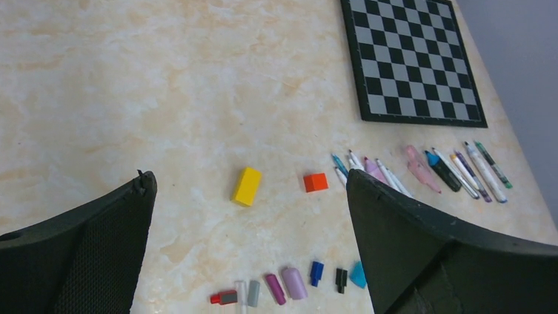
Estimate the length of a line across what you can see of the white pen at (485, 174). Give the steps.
Actual size: about 13.7 cm
Edge pixels: (466, 142), (503, 202)
Size in the image = sqrt((503 - 466)^2 + (202 - 142)^2) = 70 px
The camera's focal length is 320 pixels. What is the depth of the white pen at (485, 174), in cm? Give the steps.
Distance from the camera = focal length * actual size / size in the image = 320 * 13.7 / 70 = 62.6 cm
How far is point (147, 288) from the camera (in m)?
0.388
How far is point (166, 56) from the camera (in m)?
0.485
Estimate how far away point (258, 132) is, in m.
0.501
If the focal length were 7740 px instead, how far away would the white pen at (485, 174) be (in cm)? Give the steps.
Distance from the camera = focal length * actual size / size in the image = 7740 * 13.7 / 70 = 1514.8 cm
